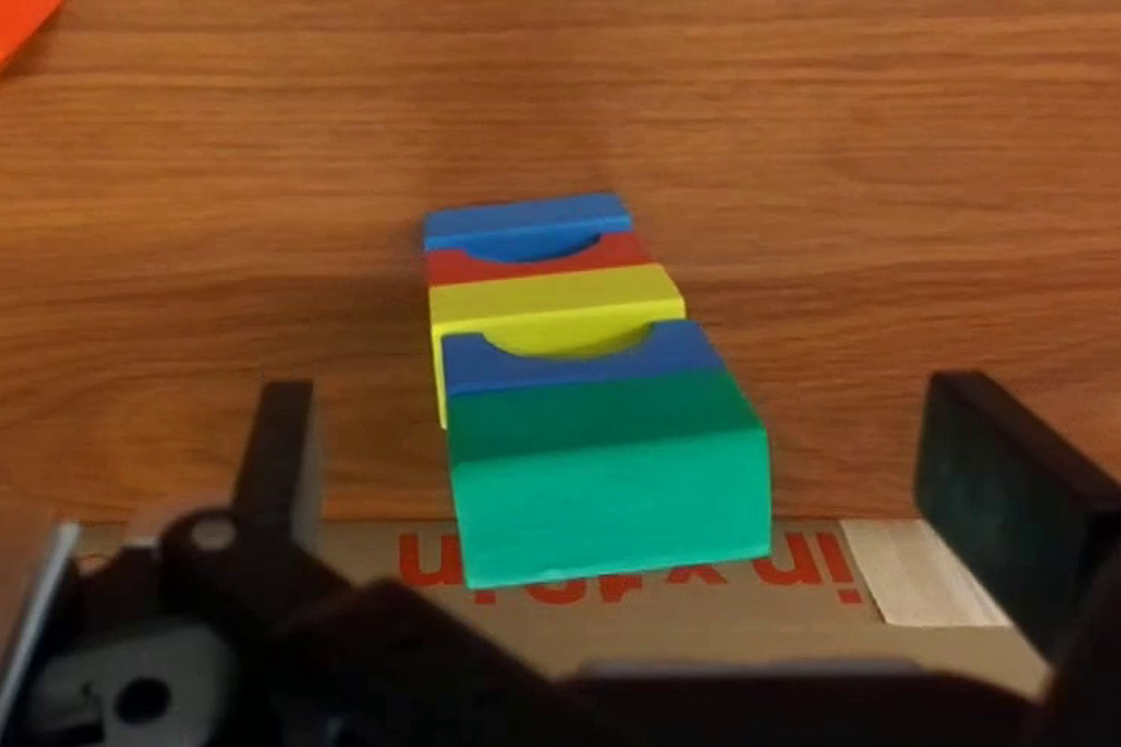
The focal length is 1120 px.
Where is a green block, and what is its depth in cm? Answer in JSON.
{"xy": [609, 505], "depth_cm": 21.6}
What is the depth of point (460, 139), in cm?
34.1
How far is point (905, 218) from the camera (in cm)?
35.0
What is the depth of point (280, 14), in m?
0.328
